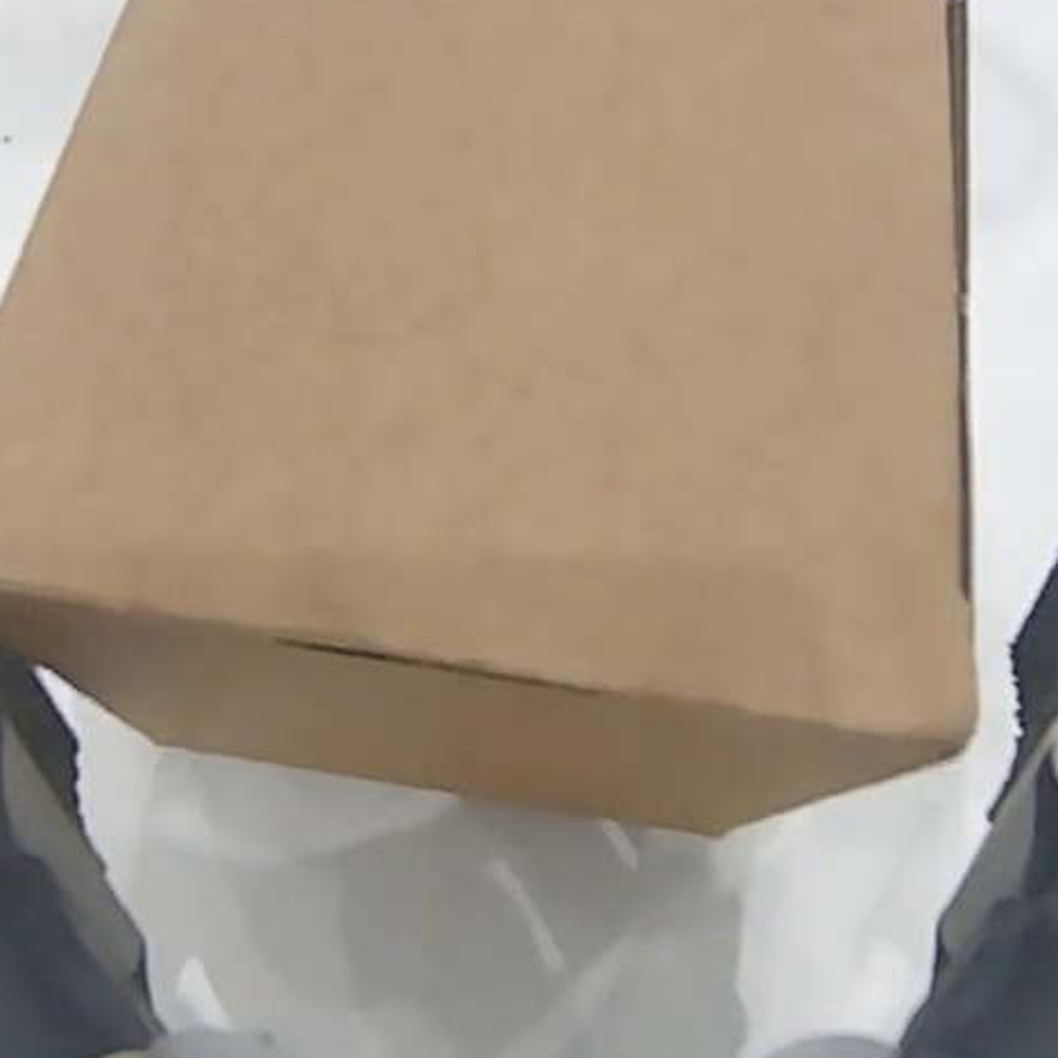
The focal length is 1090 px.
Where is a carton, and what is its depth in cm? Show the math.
Pixel: (467, 388)
Edge pixels: (37, 220), (964, 388)
Apparent size = √((964 − 37)² + (388 − 220)²) = 942 px
Actual size ≈ 8.2 cm
Distance = focal length × actual size ÷ apparent size = 1090 × 8.2 ÷ 942 = 9.5 cm
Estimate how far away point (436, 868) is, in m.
0.149
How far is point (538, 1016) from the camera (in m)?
0.143
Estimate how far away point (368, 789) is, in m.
0.153
